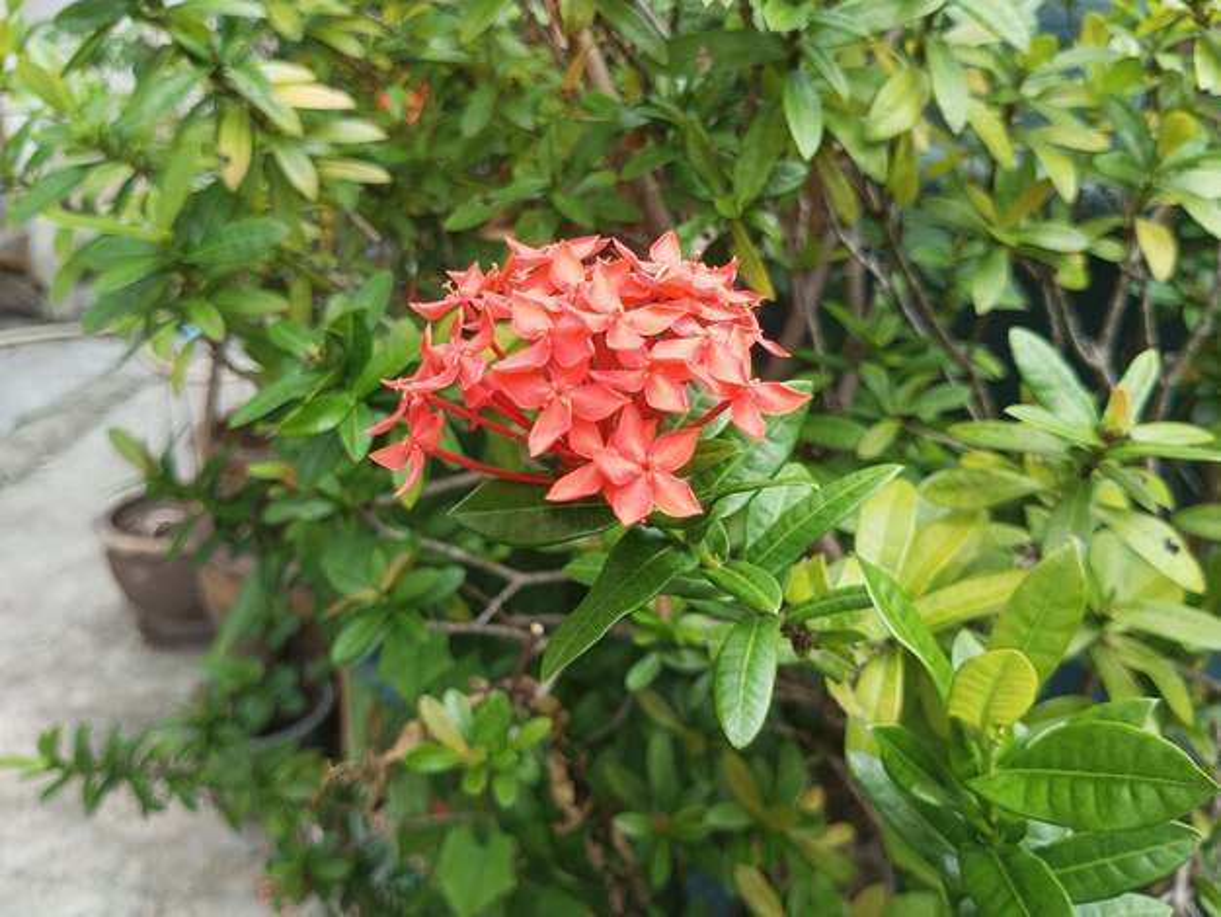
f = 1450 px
Distance between the green leaf @ column 1099, row 779 and the red flower @ column 590, row 369 please
Answer in cm. Reply in plain English.

The green leaf @ column 1099, row 779 and the red flower @ column 590, row 369 sit about 15.1 cm from each other.

What's the camera depth reading for the red stem @ column 488, row 469 (cm)? Reply in plain English.

Along the camera's viewing axis, the red stem @ column 488, row 469 is 35.9 cm out.

Depth comparison between the spot at pixel column 1153, row 545 and the red flower: which is farther? Reply in plain English.

In this photo, of the spot at pixel column 1153, row 545 and the red flower, the more distant one is the spot at pixel column 1153, row 545.

Does the green leaf @ column 1099, row 779 sit beyond the 20 cm mark from the camera?

yes

What's the distance from my viewpoint to the spot at pixel column 892, row 8 (cm)? Reply in plain English.

In this image, the depth of the spot at pixel column 892, row 8 is roughly 45.7 cm.

I'm wondering how far the red stem @ column 488, row 469 is from the spot at pixel column 892, row 8. Answer in cm. Reply in plain English.

Measured in 3D, the distance from the spot at pixel column 892, row 8 to the red stem @ column 488, row 469 is 21.1 cm.

Estimate how far the spot at pixel column 746, row 693 lies from the spot at pixel column 732, row 701 in the physical scene. Answer in cm. Reply in plain English.

The straight-line distance between the spot at pixel column 732, row 701 and the spot at pixel column 746, row 693 is 0.4 cm.

From where this photo was taken, how far away is the spot at pixel column 732, row 701 (cm)? Reply in plain English.

Relative to the camera, the spot at pixel column 732, row 701 sits at a depth of 35.4 cm.

